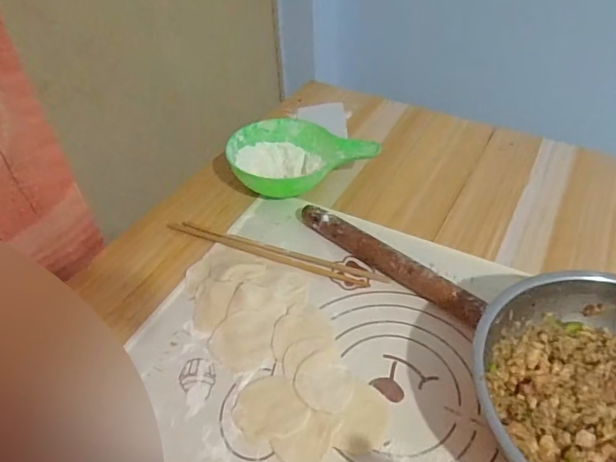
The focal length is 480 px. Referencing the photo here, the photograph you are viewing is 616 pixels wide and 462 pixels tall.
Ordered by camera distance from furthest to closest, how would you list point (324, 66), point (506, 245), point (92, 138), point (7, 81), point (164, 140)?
1. point (324, 66)
2. point (164, 140)
3. point (92, 138)
4. point (506, 245)
5. point (7, 81)

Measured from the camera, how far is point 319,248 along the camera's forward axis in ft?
1.917

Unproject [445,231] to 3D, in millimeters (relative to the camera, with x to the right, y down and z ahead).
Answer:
(174, 1, 605)

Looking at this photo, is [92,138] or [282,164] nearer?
[282,164]

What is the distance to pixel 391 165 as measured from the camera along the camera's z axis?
2.302ft

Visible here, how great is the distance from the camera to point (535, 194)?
65.0 cm

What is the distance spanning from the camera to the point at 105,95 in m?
0.803

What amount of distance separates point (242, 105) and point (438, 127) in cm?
55.0

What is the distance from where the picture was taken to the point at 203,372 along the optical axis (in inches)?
18.62

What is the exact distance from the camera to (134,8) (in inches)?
32.76

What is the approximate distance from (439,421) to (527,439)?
0.238 feet

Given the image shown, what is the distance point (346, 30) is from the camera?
3.870ft

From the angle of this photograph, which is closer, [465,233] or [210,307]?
[210,307]

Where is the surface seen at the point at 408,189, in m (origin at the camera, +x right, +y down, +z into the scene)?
(0.139, -0.058, 0.664)

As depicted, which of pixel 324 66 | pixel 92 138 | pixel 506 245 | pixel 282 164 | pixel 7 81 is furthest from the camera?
pixel 324 66

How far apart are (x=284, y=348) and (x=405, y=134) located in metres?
0.419

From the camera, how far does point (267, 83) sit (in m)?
1.213

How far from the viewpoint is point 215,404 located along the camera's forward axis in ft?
1.477

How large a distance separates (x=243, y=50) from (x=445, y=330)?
2.818ft

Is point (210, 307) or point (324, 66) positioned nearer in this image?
point (210, 307)

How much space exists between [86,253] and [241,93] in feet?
2.048

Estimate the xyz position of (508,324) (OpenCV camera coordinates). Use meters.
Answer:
(0.191, 0.089, 0.453)

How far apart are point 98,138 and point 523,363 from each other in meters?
0.710
